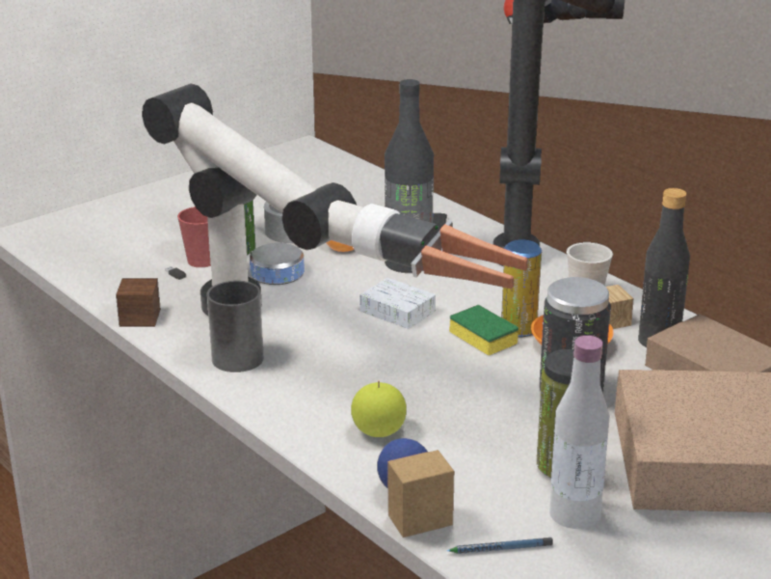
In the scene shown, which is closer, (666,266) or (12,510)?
(666,266)

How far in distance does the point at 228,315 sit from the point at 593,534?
0.58 m

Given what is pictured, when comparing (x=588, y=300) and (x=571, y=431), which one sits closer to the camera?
(x=571, y=431)

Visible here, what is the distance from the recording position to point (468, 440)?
170.8 centimetres

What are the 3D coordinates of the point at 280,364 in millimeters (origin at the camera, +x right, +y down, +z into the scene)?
(-146, 104, 1873)

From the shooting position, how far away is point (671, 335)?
6.077ft

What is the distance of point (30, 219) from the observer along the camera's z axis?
90.32 inches

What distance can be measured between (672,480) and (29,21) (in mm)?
1268

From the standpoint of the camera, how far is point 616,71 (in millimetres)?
5376

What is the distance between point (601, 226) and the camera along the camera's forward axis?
4418mm

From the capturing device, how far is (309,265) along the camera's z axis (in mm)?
2139

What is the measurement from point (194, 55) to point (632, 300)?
935 mm

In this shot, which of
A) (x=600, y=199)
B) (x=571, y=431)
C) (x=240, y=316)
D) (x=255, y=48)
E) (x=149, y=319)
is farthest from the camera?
(x=600, y=199)

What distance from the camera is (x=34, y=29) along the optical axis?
2173 millimetres

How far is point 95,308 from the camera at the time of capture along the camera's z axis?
6.616 feet

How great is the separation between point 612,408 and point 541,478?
189 millimetres

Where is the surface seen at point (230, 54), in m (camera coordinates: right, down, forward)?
(-0.281, -0.427, 2.443)

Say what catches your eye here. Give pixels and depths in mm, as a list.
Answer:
- bottle (409, 165): 2029 mm
